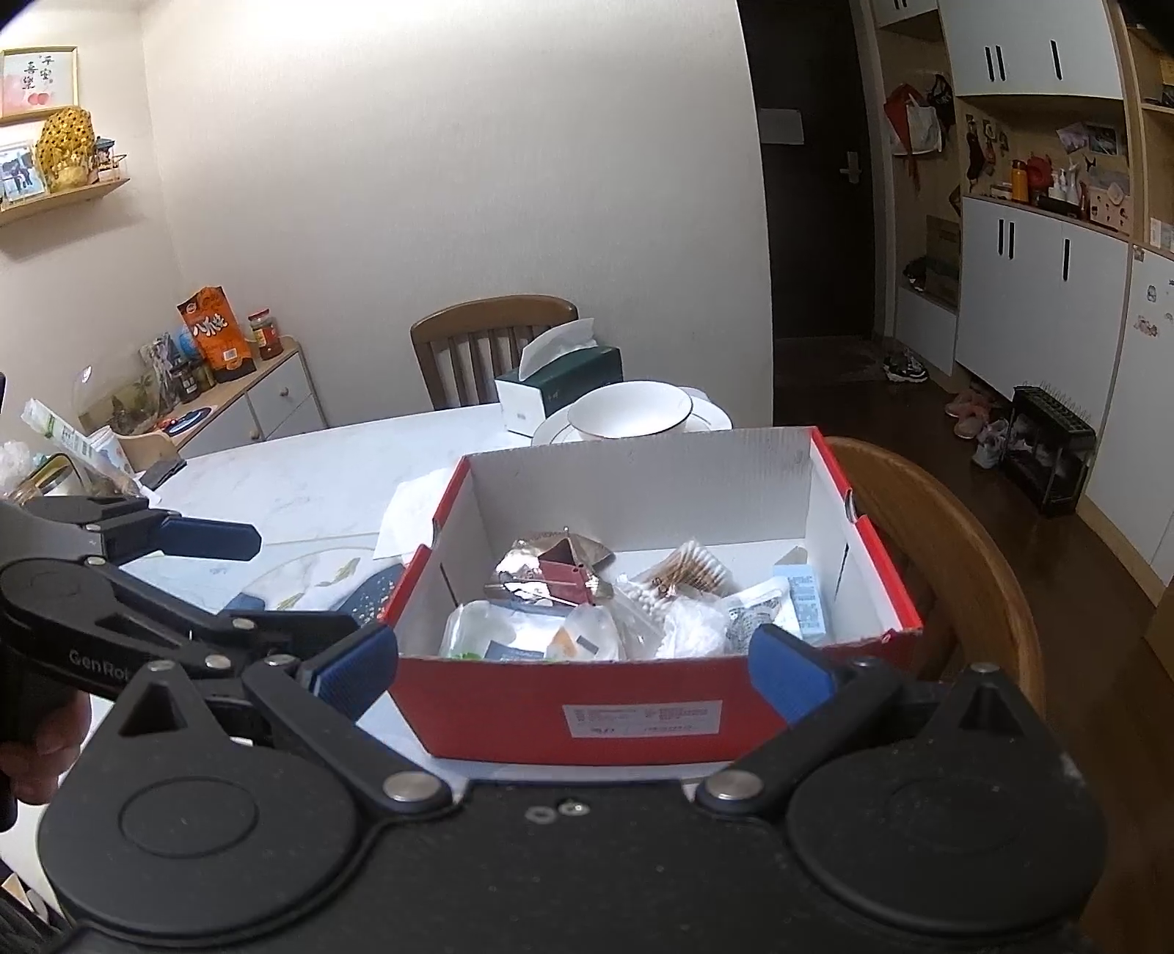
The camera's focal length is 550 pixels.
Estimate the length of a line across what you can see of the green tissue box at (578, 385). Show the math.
Physical span ≈ 16.2 cm
Edges: (503, 409), (621, 372)
Span in pixels = sqrt((621 - 503)^2 + (409 - 372)^2) = 124 px
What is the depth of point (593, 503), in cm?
44.2
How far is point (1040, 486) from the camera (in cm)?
140.9
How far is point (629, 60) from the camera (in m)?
0.964
